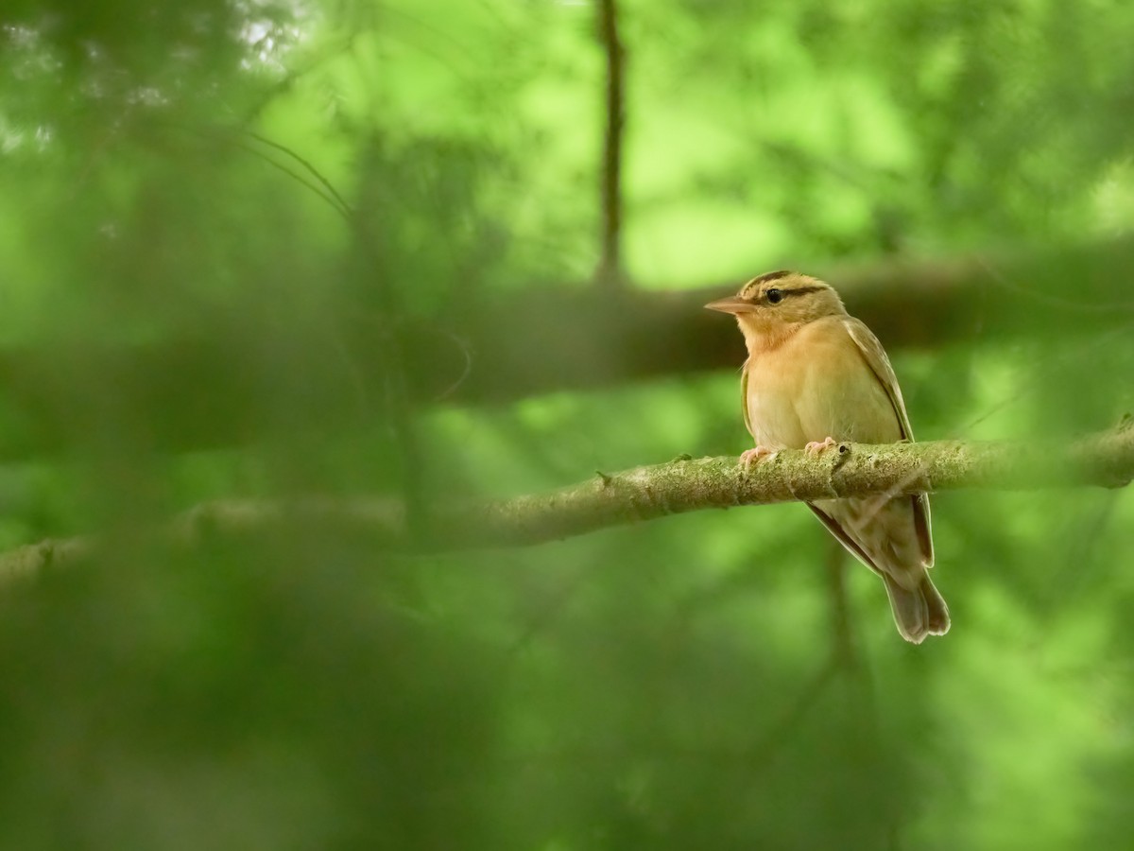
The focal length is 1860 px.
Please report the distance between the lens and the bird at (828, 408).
58.6 centimeters
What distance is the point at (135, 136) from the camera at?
37.4 centimeters
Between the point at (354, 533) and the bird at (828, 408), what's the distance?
25.9 centimeters
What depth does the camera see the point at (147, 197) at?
37.2 centimeters
